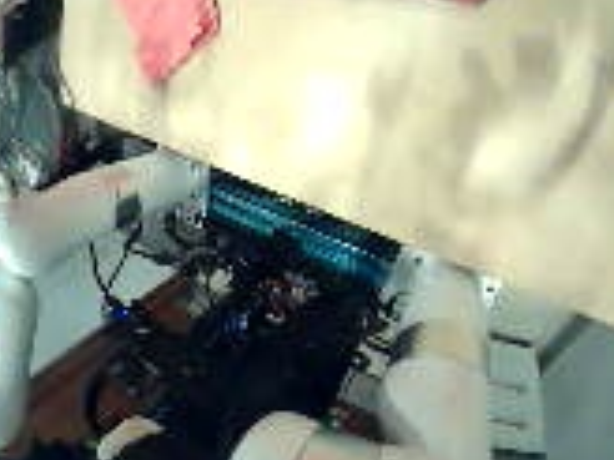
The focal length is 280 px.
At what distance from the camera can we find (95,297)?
56.94 inches

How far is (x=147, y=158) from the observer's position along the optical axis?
39.3 cm

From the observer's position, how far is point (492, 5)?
6.43 inches

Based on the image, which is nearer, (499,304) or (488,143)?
(488,143)

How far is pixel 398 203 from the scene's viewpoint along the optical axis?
28.6cm

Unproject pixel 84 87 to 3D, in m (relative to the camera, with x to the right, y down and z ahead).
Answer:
(-0.483, -0.292, 0.450)

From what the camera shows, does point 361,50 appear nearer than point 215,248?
Yes

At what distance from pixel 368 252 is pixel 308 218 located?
0.317ft

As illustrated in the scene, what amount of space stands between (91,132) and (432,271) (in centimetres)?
225.6

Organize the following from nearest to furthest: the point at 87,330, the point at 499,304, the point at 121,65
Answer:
1. the point at 121,65
2. the point at 499,304
3. the point at 87,330

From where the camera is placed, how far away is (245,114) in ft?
1.039

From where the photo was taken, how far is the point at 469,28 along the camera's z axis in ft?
0.597

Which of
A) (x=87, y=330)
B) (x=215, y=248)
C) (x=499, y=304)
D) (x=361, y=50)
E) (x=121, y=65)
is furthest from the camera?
(x=87, y=330)

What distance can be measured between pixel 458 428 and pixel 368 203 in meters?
0.221

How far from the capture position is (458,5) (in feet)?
0.577

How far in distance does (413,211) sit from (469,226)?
0.060m

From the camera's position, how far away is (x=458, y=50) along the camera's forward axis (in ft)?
0.642

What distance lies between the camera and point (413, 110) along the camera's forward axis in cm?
23.7

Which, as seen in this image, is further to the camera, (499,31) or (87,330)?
(87,330)

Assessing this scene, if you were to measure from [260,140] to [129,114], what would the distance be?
0.288m

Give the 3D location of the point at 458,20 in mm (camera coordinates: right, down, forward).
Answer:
(134, -175, 183)

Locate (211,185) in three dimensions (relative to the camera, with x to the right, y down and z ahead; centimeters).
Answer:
(-16.1, -7.3, 45.3)

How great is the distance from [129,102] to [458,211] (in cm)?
52.2
